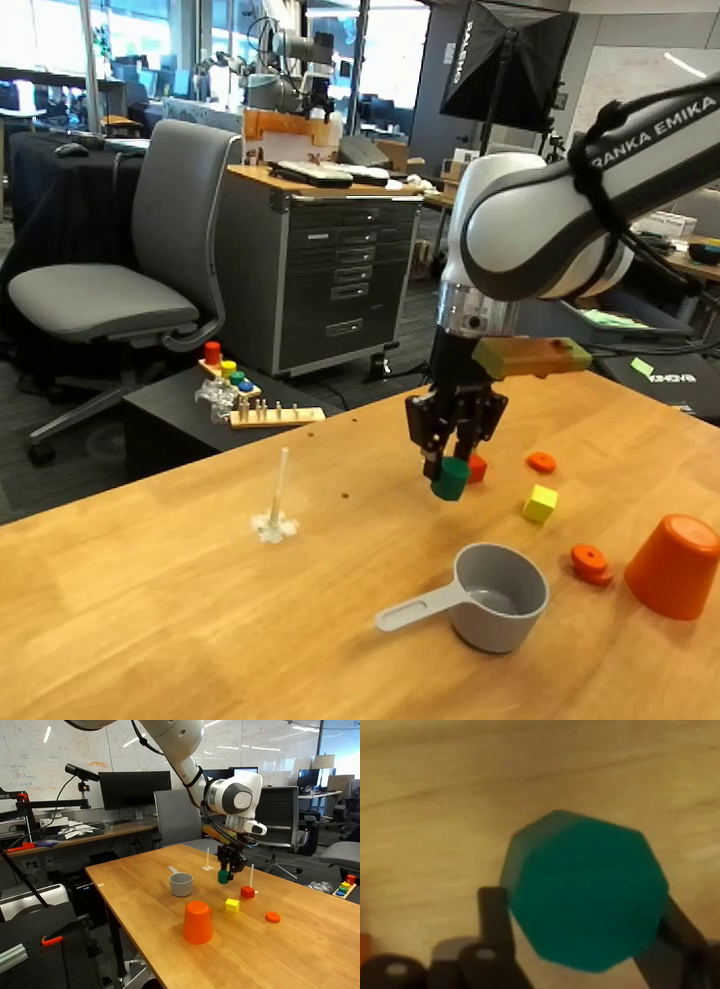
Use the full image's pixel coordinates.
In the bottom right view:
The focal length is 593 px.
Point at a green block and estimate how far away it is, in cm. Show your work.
Position in the image: (590, 891)
Edge pixels: (562, 965), (603, 821)
Span in pixels = √((603 - 562)² + (965 - 821)²) = 150 px
Actual span ≈ 3.8 cm
Distance = focal length × actual span / span in pixels = 593 × 3.8 / 150 = 15.0 cm
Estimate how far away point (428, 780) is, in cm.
20.3
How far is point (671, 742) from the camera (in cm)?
20.9
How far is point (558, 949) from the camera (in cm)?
14.8
